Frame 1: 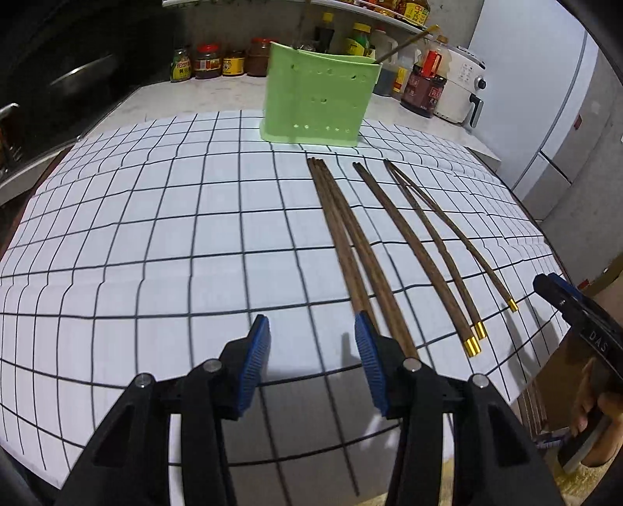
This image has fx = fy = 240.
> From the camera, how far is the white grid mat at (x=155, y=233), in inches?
6.6
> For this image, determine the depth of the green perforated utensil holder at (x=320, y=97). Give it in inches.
9.6
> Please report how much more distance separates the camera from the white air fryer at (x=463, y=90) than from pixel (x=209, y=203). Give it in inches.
12.9
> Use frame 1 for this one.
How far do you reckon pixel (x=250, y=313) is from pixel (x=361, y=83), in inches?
11.4
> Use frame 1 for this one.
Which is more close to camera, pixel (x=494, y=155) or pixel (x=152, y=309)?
pixel (x=152, y=309)
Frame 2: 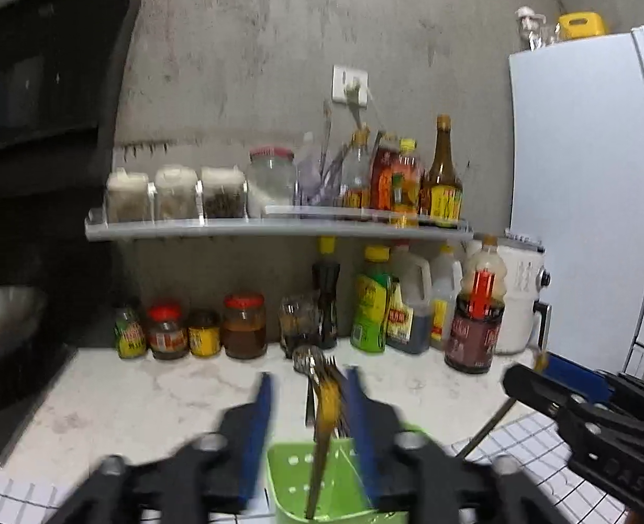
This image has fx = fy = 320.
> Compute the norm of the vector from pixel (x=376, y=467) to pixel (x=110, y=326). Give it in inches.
28.8
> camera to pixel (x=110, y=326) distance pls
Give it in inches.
23.8
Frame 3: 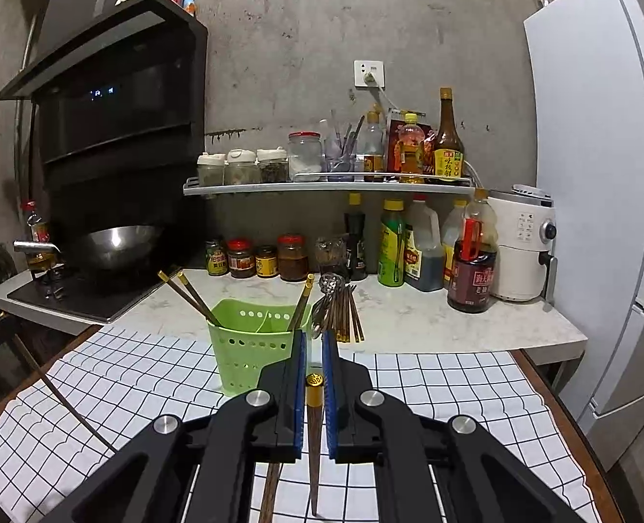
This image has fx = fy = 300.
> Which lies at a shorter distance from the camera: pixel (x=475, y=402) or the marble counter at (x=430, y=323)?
pixel (x=475, y=402)
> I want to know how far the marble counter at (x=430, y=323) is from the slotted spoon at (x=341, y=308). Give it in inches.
8.2
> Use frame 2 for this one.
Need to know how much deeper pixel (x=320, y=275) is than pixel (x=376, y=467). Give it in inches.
24.8
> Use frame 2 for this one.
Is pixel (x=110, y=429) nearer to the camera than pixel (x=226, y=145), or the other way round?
pixel (x=110, y=429)
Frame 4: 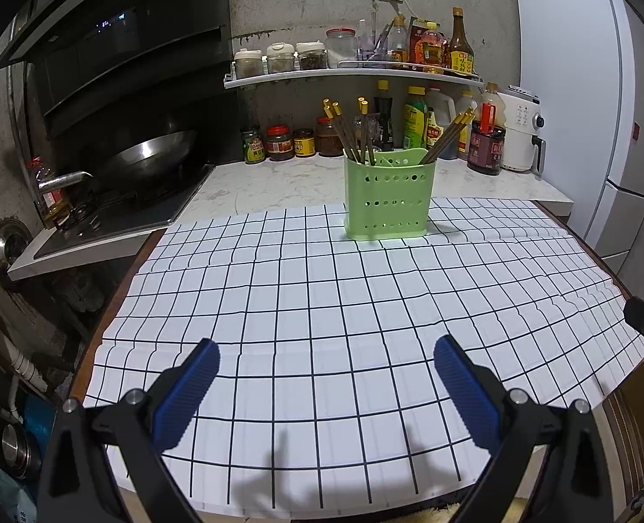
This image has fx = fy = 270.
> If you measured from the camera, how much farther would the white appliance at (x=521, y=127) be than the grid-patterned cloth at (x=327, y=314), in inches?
11.5
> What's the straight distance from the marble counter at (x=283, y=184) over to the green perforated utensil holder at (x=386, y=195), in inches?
13.6
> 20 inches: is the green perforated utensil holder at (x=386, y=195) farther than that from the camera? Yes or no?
No
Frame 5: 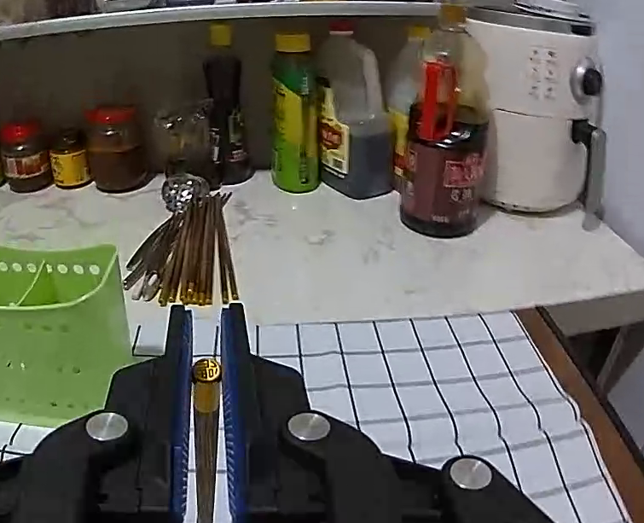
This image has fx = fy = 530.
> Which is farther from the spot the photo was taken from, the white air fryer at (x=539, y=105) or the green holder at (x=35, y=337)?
white air fryer
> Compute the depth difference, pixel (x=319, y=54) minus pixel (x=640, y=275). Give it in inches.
4.8
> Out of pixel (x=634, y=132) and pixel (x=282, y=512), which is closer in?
pixel (x=282, y=512)
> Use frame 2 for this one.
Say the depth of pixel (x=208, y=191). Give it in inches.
21.9
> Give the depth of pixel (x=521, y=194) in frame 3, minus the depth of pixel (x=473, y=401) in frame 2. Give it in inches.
4.0
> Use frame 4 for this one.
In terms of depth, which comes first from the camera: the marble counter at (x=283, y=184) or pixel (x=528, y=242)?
pixel (x=528, y=242)
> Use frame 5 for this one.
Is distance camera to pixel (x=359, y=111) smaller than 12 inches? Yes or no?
No
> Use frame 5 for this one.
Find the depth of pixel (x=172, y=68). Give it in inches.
30.3
